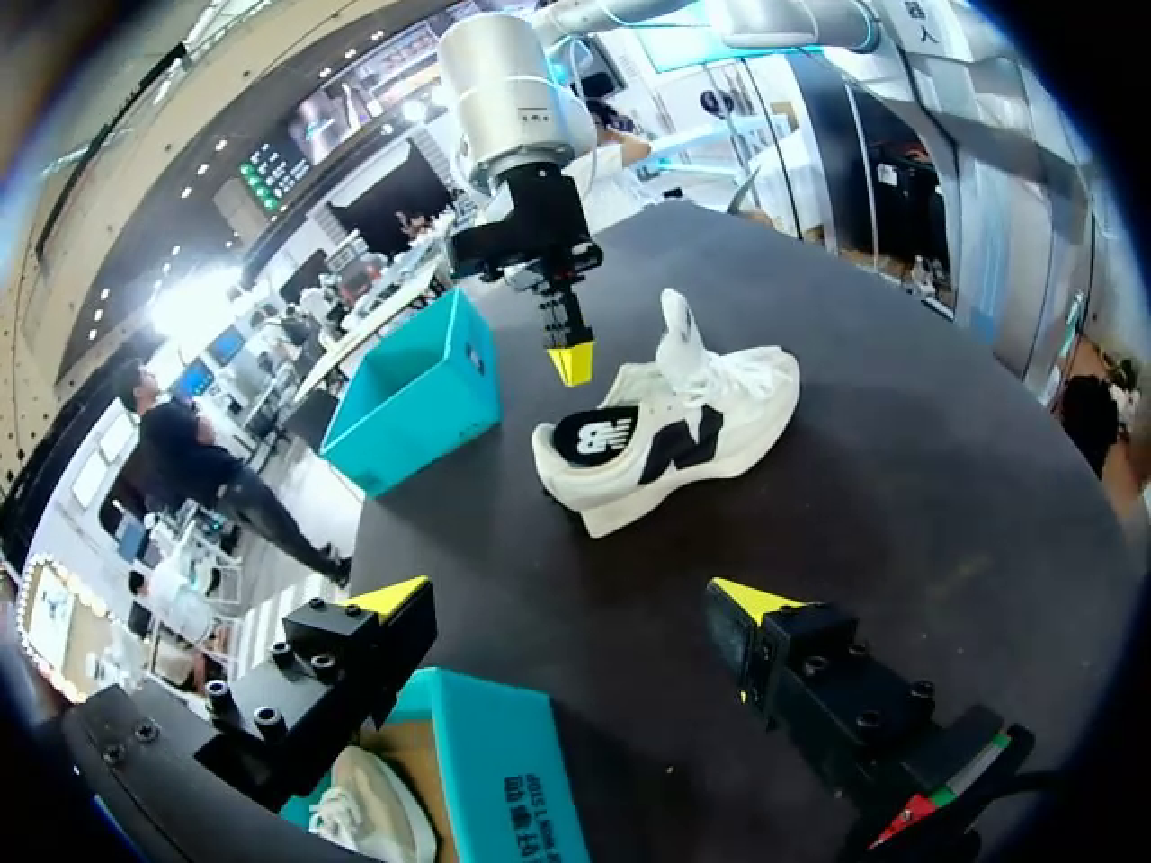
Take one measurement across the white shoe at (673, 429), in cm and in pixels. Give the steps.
Physical span: about 14.1 cm
Opposite edges: (617, 376), (725, 477)
Span in the image = sqrt((725 - 617)^2 + (477 - 376)^2) = 148 px
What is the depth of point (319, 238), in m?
4.75
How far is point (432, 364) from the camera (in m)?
0.88
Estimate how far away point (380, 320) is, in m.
2.06
